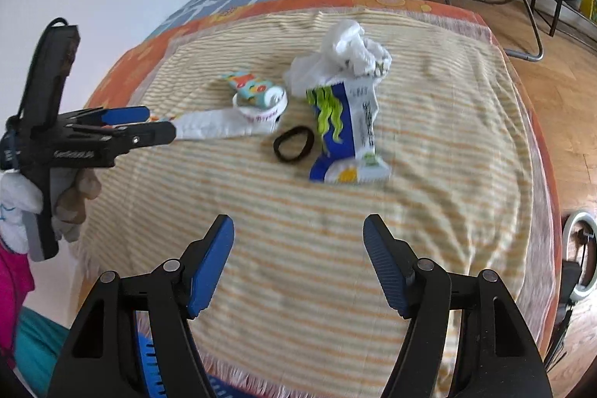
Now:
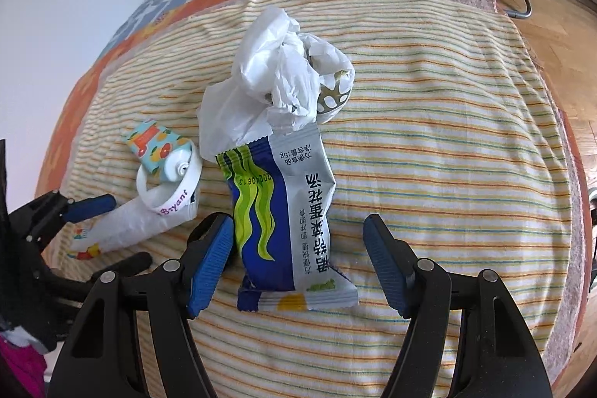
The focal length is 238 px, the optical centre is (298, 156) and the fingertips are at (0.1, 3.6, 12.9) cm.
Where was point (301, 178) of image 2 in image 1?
[360, 104]
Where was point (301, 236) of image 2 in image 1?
[359, 131]
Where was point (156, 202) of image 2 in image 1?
[250, 113]
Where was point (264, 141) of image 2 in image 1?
[340, 84]
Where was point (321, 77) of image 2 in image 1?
[375, 58]
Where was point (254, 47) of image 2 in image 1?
[341, 35]
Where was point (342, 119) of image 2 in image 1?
[380, 87]
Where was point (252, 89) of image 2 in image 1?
[338, 56]
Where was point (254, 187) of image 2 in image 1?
[330, 107]
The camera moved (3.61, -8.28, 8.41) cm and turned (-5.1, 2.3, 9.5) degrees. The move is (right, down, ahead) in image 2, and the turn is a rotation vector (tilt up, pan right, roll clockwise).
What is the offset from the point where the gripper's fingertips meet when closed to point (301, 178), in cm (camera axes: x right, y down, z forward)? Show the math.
Match in image 1: (360, 104)
Lens distortion: small
Corrected for the turn = (360, 104) rotated by (5.1, -2.3, -9.5) degrees = (340, 73)
Parallax in y = 73 - 178 = -105 px
Pixels from centre = 73 - 156 = -83 px
Depth = (focal length × move down - pixels from centre × move ahead) / parallax = (238 × (-8.28) - (-83) × 8.41) / (-105) = (-1970.64 - (-698.03)) / (-105) = -1272.61 / (-105) = 12.1 cm
Right of the camera = (x - centre x) × depth / focal length = (301 - 298) × 12.1 / 238 = 0.2 cm
Down from the camera = (y - centre y) × depth / focal length = (178 - 156) × 12.1 / 238 = 1.1 cm
From the fingertips = (right, down, depth) - fingertips = (0.2, 1.1, 12.1) - (0.1, 3.6, 12.9) = (0.1, -2.5, -0.8) cm
Between the fingers? no
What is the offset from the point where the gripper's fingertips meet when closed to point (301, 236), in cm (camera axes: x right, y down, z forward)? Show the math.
Match in image 1: (359, 131)
Lens distortion: small
Corrected for the turn = (359, 131) rotated by (5.1, -2.3, -9.5) degrees = (343, 101)
Parallax in y = 101 - 236 = -135 px
Pixels from centre = 101 - 156 = -55 px
Depth = (focal length × move down - pixels from centre × move ahead) / parallax = (238 × (-8.28) - (-55) × 8.41) / (-135) = (-1970.64 - (-462.55)) / (-135) = -1508.09 / (-135) = 11.2 cm
Right of the camera = (x - centre x) × depth / focal length = (301 - 298) × 11.2 / 238 = 0.1 cm
Down from the camera = (y - centre y) × depth / focal length = (236 - 156) × 11.2 / 238 = 3.8 cm
From the fingertips = (right, down, depth) - fingertips = (0.1, 3.8, 11.2) - (0.1, 3.6, 12.9) = (0.0, 0.2, -1.7) cm
Between the fingers? yes
